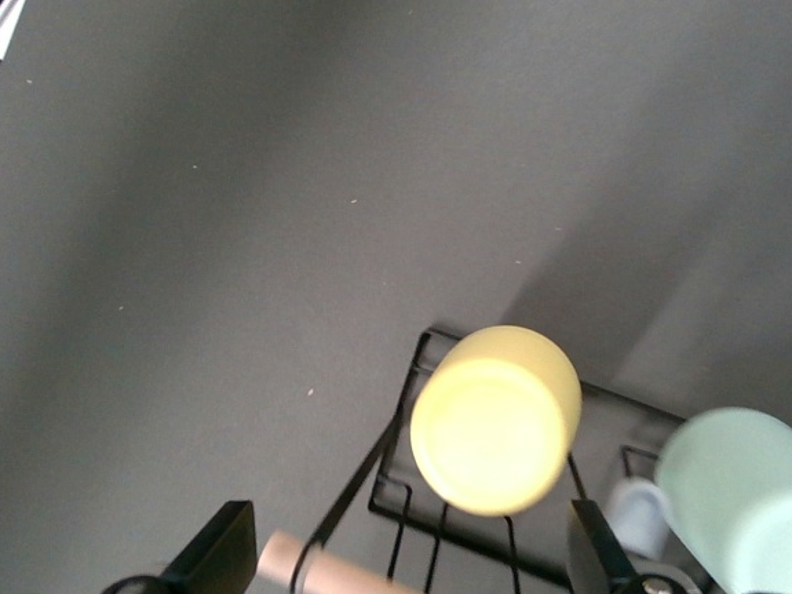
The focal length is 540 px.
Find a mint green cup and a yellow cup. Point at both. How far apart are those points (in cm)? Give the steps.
Mint green cup: pixel (770, 516), depth ~ 18.0 cm
Yellow cup: pixel (495, 419), depth ~ 18.1 cm
Difference in the image plane ~ 10.0 cm
Depth difference = 18.1 - 18.0 = 0.1 cm
Total distance = sqrt(difference in the image plane**2 + depth difference**2) = sqrt(10.0**2 + 0.1**2) = 10.0 cm
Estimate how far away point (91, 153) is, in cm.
35.4
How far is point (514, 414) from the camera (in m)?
0.180
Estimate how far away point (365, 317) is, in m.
0.345
